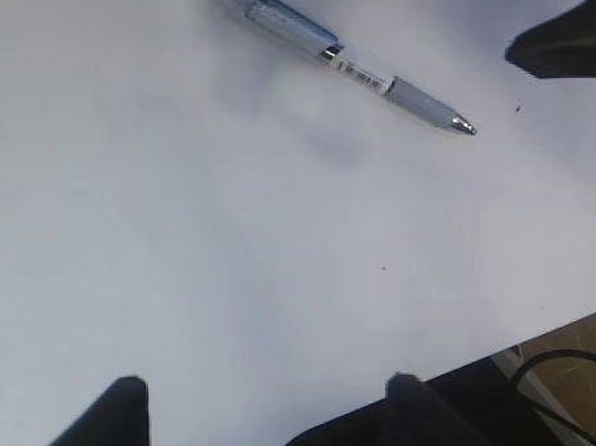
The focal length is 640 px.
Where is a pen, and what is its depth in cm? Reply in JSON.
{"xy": [268, 13], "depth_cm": 32.8}
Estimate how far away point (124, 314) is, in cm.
33.2
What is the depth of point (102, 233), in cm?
32.7
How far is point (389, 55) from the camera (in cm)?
34.5
